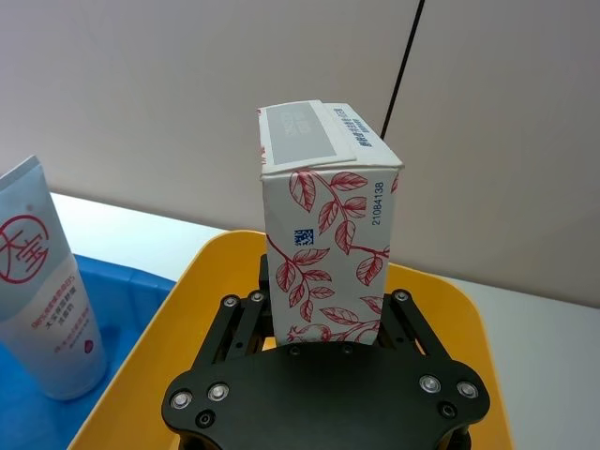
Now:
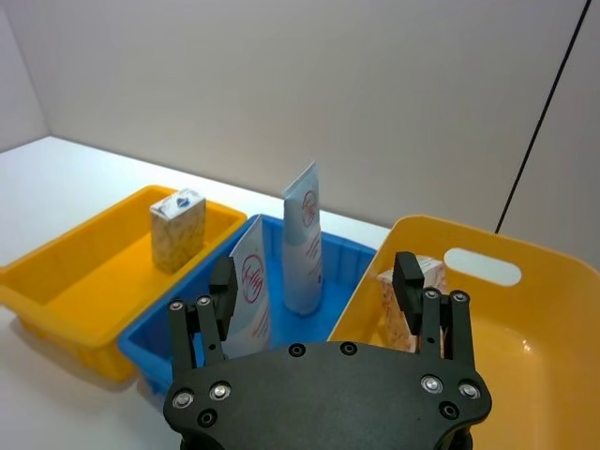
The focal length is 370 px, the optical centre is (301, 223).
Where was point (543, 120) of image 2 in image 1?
[400, 80]
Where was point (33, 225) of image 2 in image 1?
out of view
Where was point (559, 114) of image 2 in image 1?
[418, 73]
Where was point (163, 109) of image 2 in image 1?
out of view
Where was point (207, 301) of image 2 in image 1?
on the gripper
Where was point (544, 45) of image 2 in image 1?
out of view
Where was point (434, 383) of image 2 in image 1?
on the gripper
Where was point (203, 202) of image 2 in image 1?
out of view
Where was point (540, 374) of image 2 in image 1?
hidden
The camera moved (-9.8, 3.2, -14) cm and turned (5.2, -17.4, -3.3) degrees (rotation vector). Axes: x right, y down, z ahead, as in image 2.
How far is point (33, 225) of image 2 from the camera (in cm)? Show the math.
In image 1: out of view, so can't triangulate
Depth by eye ≈ 55.3 cm
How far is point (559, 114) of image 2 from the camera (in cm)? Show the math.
In image 1: (418, 73)
Lens distortion: small
Corrected for the turn = (418, 73) rotated by (-5.2, 17.4, 3.3) degrees = (562, 101)
Parallax in y = 101 - 114 = -13 px
Pixels from centre = 101 - 223 = -122 px
Depth = (focal length · move down - pixels from centre · move ahead) / parallax = (370 · 3.2 - (-122) · (-14)) / (-13) = (1184 - 1708) / (-13) = -524 / (-13) = 40.3 cm
